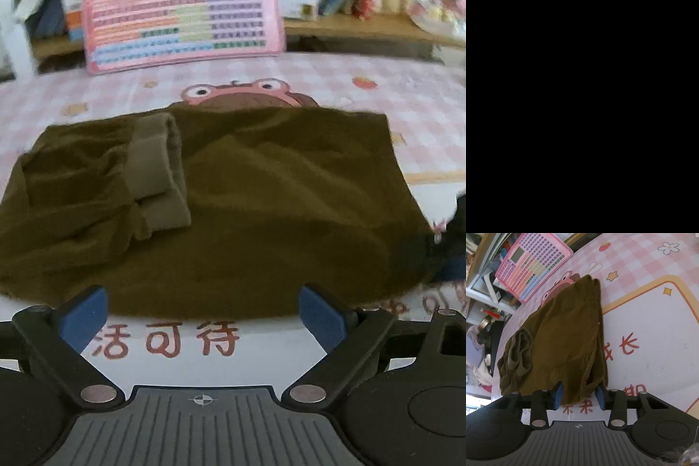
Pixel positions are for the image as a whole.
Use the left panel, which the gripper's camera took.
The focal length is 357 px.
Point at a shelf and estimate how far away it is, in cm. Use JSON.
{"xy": [347, 26], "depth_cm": 52.8}
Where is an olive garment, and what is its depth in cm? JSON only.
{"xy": [252, 208], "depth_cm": 26.6}
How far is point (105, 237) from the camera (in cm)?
23.7
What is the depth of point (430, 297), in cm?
21.6
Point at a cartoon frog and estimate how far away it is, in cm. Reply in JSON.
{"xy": [237, 94], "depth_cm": 43.2}
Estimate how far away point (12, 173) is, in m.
0.267
